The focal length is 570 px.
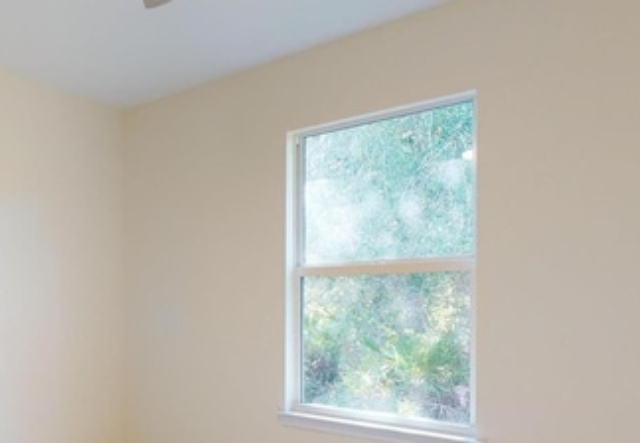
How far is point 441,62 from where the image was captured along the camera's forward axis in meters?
2.57

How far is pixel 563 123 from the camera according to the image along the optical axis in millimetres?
2294

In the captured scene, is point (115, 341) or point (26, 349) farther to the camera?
point (115, 341)

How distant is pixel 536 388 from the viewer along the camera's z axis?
220 cm

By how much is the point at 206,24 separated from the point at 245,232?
1.00m

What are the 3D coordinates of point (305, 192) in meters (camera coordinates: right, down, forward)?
(-0.09, -0.13, 2.96)

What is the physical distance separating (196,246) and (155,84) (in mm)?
933

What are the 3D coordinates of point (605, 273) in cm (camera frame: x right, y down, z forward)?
(97, 20, 215)

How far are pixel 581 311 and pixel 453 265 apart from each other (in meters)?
0.50

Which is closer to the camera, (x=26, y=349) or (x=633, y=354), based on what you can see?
(x=633, y=354)

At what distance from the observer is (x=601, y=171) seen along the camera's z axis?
220 cm

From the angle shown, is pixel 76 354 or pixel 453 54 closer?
pixel 453 54

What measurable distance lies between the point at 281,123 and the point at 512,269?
1327 millimetres

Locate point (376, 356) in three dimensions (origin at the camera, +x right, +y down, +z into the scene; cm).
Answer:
(25, 63, 263)

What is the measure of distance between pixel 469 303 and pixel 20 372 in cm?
229

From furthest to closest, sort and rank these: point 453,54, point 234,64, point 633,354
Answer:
point 234,64, point 453,54, point 633,354

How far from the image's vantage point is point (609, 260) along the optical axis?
2.15 metres

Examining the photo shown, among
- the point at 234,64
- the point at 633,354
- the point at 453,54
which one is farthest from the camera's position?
the point at 234,64

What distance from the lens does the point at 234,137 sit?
313 centimetres

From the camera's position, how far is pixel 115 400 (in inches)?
132

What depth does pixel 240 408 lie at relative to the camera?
2.92 metres

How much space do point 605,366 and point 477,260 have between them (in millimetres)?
588

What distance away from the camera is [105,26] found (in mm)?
2590
